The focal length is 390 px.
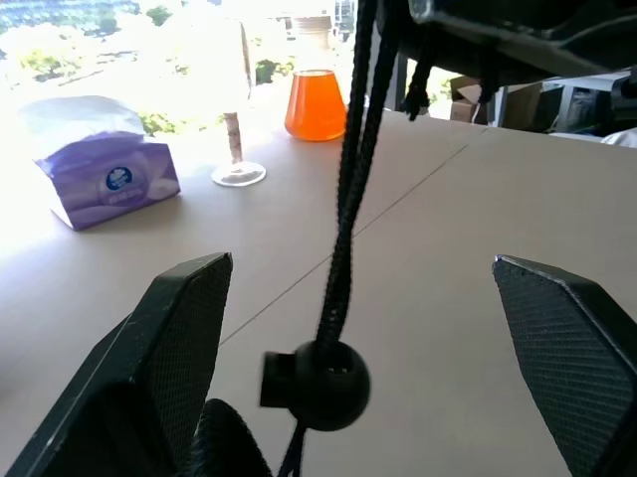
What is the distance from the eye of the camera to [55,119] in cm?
37.3

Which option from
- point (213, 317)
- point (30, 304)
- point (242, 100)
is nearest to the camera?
point (213, 317)

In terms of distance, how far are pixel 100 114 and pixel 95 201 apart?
0.09m

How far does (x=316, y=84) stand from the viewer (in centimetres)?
53.9

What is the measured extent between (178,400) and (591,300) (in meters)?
0.08

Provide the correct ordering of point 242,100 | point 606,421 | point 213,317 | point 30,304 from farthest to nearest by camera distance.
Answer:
point 242,100 → point 30,304 → point 213,317 → point 606,421

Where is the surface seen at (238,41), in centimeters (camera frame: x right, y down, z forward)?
(-8.4, -19.8, 39.8)

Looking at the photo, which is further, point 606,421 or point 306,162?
point 306,162

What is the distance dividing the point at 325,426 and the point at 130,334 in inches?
2.29

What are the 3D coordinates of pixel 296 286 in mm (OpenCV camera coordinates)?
(-19, 39, 299)

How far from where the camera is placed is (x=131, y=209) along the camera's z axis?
0.41 metres

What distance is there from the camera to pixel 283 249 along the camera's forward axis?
0.34m

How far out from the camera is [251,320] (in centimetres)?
27.2

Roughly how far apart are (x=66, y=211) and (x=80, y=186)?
0.089 feet

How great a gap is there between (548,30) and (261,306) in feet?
0.81

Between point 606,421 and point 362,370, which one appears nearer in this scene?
point 606,421

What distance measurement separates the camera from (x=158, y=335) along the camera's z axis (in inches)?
2.49

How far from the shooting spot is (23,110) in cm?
36.3

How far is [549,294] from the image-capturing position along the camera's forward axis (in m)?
0.08

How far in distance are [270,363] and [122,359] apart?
0.146 ft

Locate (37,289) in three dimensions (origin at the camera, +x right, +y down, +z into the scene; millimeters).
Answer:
(-225, 44, 307)

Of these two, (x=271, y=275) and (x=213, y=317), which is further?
(x=271, y=275)

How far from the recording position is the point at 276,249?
343 mm
